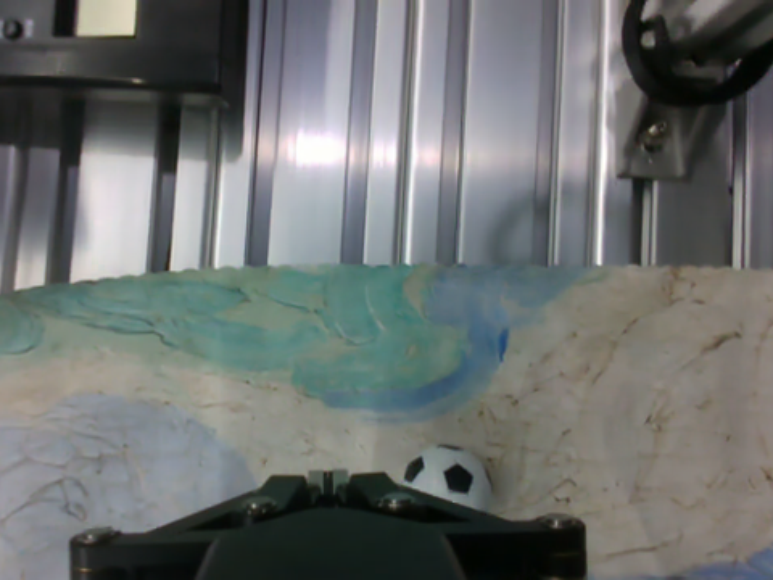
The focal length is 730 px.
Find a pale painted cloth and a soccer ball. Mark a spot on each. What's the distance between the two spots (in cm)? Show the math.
Pale painted cloth: pixel (49, 411), depth ≈ 28.6 cm
Soccer ball: pixel (445, 472), depth ≈ 26.1 cm
Difference across the image ≈ 15.3 cm
Depth difference = 28.6 - 26.1 = 2.5 cm
Straight-line distance = √(difference across the image² + depth difference²) = √(15.3² + 2.5²) = 15.5 cm
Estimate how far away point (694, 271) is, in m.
0.299
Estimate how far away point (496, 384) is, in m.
0.293
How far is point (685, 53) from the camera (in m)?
0.260
